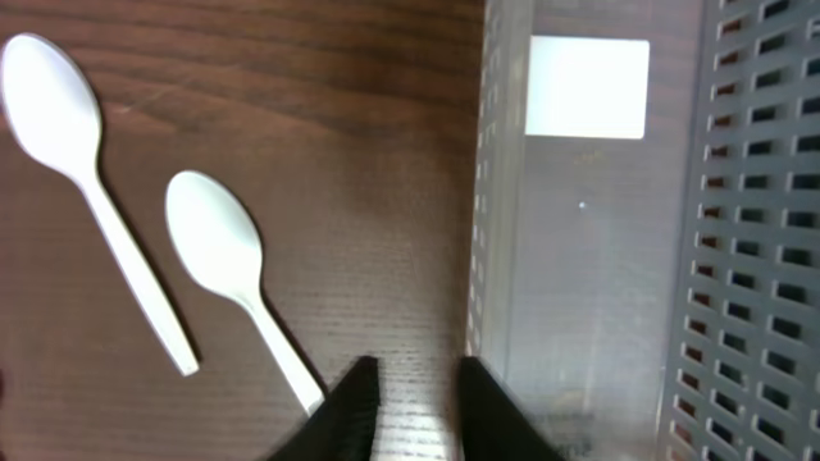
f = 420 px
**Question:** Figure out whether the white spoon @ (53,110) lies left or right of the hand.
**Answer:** left

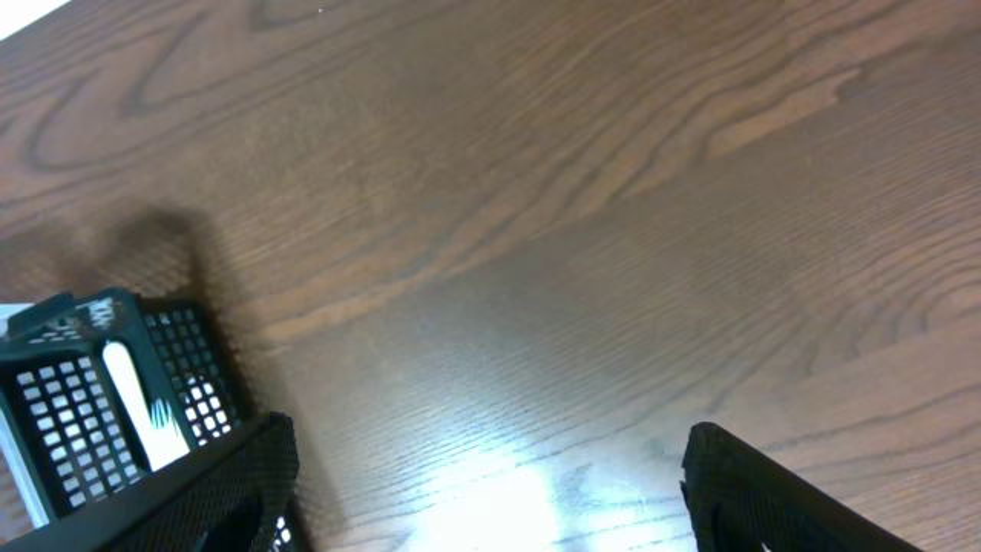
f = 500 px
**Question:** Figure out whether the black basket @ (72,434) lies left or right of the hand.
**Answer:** left

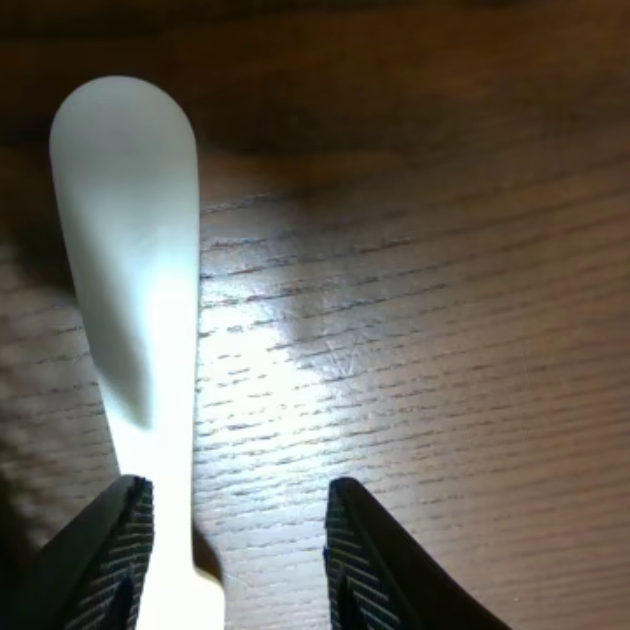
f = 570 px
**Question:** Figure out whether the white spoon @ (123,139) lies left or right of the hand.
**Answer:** left

